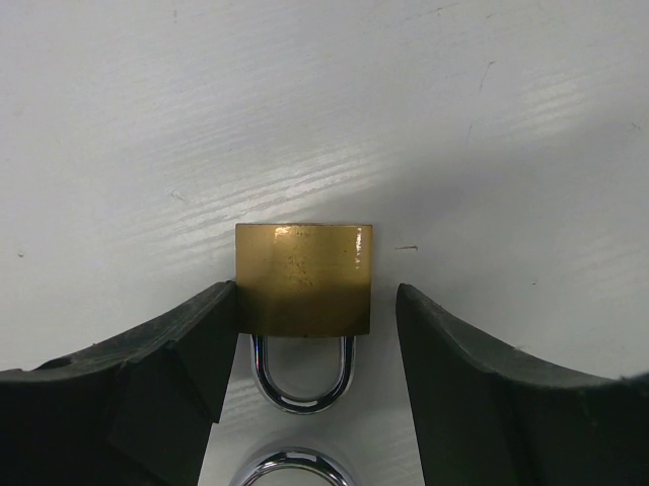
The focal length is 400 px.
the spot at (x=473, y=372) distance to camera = 71 millimeters
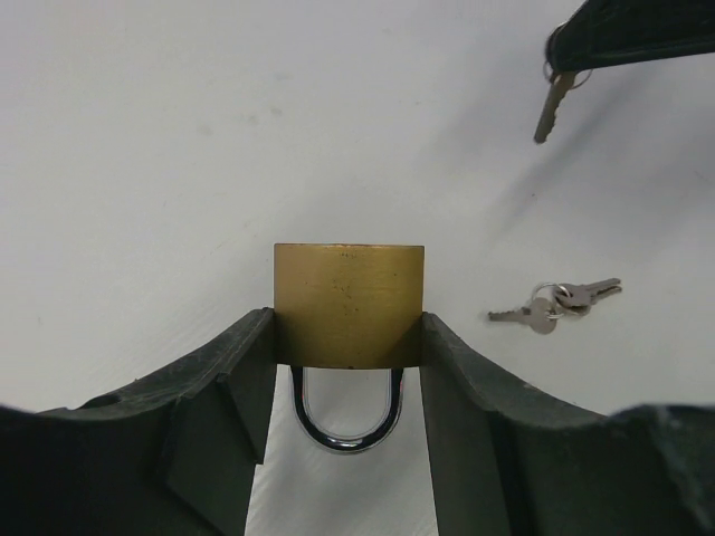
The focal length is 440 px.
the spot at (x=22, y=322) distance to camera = 221 millimeters
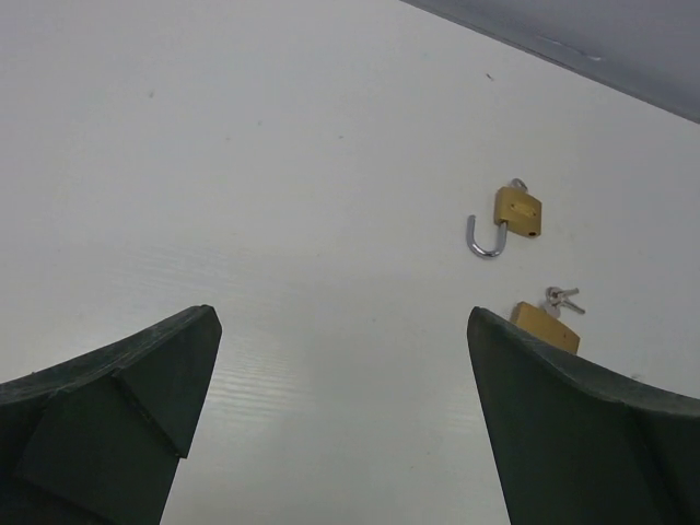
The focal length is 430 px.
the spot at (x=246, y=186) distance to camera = 356 millimeters
